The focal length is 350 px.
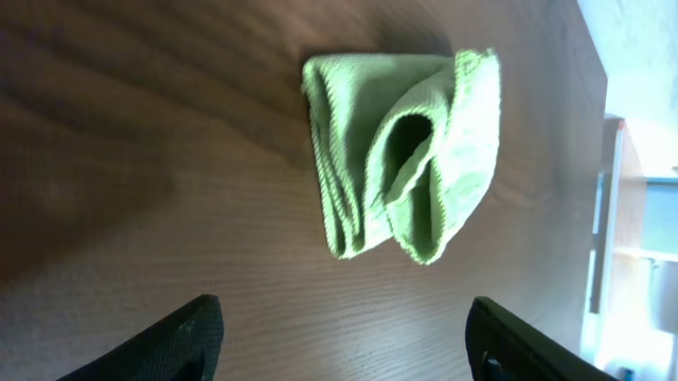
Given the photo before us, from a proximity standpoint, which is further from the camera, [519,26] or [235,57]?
[519,26]

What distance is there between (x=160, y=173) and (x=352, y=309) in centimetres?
13.7

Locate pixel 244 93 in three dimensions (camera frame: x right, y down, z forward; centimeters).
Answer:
(-4.3, -4.2, 14.9)

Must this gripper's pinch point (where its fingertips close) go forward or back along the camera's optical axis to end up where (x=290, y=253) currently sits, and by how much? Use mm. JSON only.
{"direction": "forward", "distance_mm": 79}

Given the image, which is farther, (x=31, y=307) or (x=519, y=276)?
(x=519, y=276)

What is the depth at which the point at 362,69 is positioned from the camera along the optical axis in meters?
0.174

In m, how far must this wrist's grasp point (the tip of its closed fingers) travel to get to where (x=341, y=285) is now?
0.110

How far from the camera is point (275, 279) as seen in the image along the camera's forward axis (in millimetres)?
169

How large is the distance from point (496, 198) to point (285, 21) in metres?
0.291

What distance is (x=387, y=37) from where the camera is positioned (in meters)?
0.215

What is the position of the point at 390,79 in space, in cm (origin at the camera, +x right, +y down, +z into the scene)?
(2.6, -5.9, 18.3)

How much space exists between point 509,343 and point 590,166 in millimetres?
854

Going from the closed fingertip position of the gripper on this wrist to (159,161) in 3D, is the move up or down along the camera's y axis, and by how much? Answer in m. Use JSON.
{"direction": "up", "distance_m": 0.045}

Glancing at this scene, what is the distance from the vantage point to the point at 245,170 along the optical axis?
153mm

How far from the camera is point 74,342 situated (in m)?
0.113

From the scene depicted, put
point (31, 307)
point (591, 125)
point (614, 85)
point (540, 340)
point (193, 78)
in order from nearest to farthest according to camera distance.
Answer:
point (540, 340) < point (31, 307) < point (193, 78) < point (591, 125) < point (614, 85)

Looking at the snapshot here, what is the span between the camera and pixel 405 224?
18.4cm

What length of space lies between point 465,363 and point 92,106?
14.46 inches

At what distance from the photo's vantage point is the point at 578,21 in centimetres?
57.2

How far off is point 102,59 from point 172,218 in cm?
5.9

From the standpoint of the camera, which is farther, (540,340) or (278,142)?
(278,142)

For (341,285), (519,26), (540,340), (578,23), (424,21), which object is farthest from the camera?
(578,23)

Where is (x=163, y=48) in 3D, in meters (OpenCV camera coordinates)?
(-0.066, -0.052, 0.125)

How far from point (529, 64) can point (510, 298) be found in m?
0.286

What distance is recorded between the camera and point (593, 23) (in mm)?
618

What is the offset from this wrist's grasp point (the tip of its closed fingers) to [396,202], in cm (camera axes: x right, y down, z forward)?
(2.8, -2.8, 7.5)

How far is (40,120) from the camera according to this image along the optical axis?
103mm
